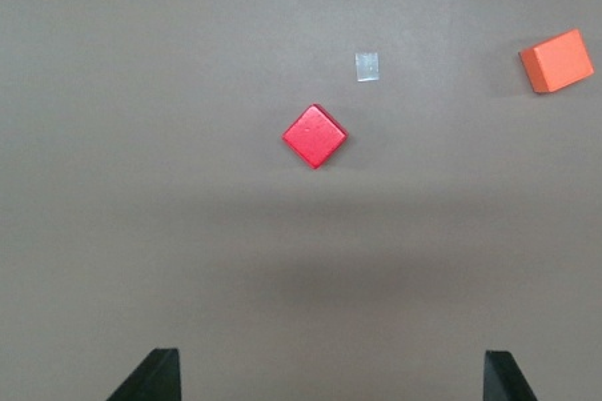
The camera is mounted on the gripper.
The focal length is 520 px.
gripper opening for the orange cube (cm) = 6
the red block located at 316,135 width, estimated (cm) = 5
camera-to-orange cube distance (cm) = 52
